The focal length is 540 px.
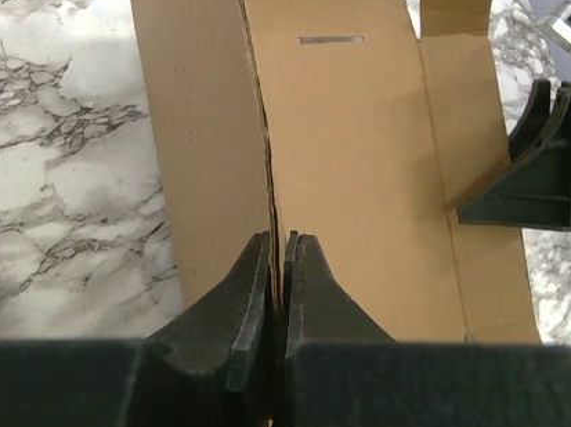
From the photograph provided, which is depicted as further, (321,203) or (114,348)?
(321,203)

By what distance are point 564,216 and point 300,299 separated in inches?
13.63

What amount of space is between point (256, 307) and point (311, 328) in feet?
0.043

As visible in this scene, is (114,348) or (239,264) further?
(239,264)

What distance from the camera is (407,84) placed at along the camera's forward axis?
43.8 centimetres

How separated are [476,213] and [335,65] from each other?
15.6cm

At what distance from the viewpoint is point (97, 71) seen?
1.155 ft

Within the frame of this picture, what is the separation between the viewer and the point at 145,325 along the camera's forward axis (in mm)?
338

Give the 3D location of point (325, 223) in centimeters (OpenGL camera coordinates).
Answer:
(3.0, -0.7, -40.1)

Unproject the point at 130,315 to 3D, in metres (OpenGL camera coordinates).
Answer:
(-0.093, -0.061, -0.334)

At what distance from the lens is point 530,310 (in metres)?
0.434

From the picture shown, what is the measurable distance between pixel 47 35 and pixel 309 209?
0.680 feet

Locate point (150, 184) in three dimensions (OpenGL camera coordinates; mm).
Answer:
(-88, 19, -356)

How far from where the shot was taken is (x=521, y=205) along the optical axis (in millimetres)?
389

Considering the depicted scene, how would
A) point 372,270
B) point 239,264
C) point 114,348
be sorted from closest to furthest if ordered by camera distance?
point 114,348, point 239,264, point 372,270

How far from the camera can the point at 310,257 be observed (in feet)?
0.395

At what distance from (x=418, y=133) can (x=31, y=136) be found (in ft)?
0.933

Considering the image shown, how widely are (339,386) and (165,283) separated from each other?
1.077 ft

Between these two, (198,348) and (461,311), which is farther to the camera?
(461,311)

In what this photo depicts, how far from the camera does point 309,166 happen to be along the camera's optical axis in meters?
0.399

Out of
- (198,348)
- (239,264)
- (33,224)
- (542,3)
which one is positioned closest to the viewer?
(198,348)

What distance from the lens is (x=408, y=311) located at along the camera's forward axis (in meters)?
0.429

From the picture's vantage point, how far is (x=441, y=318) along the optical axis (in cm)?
44.0
